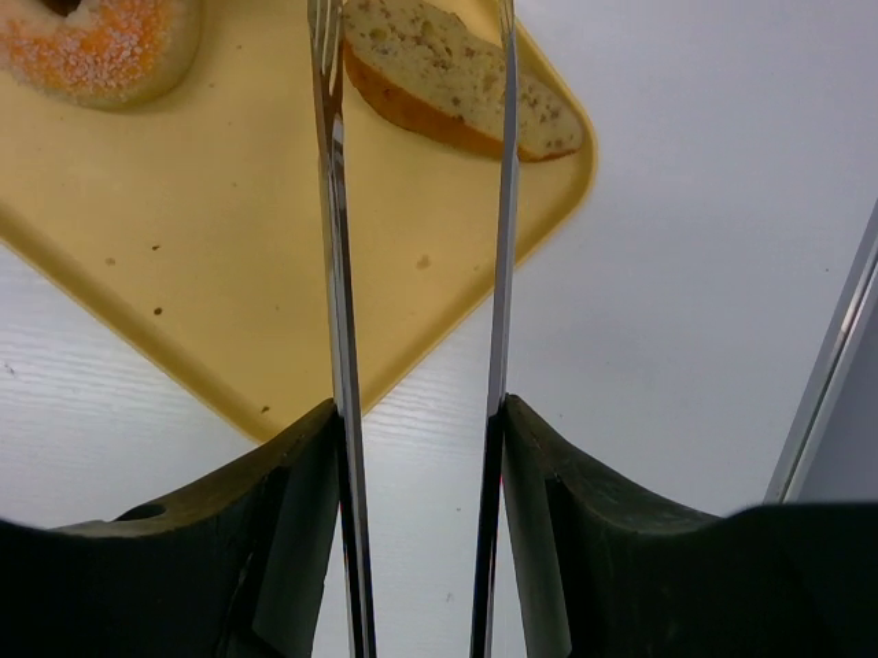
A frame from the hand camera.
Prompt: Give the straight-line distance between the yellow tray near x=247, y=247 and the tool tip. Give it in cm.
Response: I estimate 14.2 centimetres.

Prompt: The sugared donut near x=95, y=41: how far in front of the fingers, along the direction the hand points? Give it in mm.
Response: I'd say 121 millimetres.

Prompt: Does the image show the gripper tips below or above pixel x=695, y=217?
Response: In the image, the gripper tips are below pixel x=695, y=217.

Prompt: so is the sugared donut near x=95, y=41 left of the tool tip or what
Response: yes

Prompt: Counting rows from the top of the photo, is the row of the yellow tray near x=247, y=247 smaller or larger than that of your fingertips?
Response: The row number is smaller for the yellow tray near x=247, y=247.

